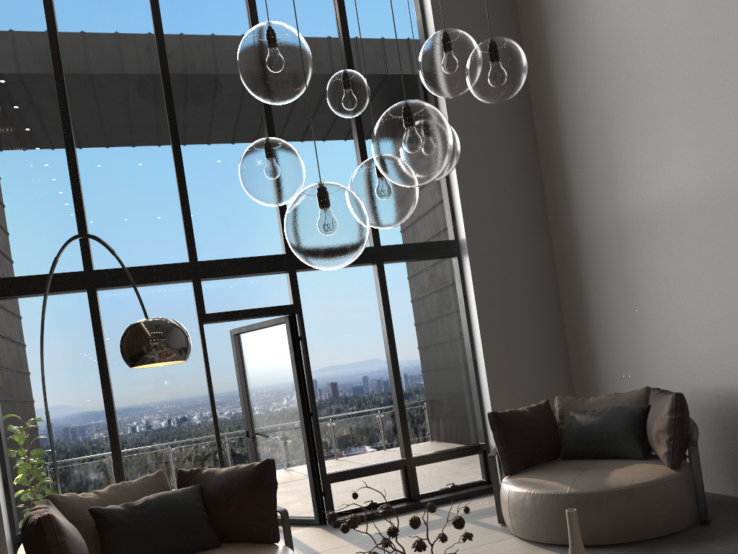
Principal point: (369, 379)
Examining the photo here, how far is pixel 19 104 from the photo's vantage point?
17.2ft

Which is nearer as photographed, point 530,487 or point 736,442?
point 530,487

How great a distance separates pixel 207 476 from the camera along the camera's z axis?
4.00 metres

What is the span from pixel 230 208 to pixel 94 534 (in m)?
3.25

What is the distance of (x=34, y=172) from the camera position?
5.27 metres

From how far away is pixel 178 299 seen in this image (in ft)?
18.3

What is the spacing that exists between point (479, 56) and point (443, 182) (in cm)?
460

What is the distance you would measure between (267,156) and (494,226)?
4413mm

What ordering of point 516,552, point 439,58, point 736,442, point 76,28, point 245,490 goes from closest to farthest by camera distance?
point 439,58 < point 245,490 < point 516,552 < point 736,442 < point 76,28

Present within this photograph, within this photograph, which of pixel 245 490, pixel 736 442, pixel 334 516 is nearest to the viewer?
pixel 334 516

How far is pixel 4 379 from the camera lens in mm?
5139

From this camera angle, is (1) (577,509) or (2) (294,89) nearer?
(2) (294,89)

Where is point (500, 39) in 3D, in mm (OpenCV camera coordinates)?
(389, -1006, 1865)

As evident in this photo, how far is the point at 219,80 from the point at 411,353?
3075mm

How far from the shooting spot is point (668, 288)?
5.05 metres

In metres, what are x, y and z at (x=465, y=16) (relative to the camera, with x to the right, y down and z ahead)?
(0.95, -3.58, 6.23)

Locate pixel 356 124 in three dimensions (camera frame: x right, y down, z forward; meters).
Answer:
(-0.12, -2.44, 6.02)

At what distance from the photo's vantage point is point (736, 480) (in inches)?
185

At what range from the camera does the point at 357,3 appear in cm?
619

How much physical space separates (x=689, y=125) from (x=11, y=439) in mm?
5792

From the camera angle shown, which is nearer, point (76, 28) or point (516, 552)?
point (516, 552)

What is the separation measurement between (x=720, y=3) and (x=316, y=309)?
3.81 m

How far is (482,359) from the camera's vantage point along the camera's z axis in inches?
243
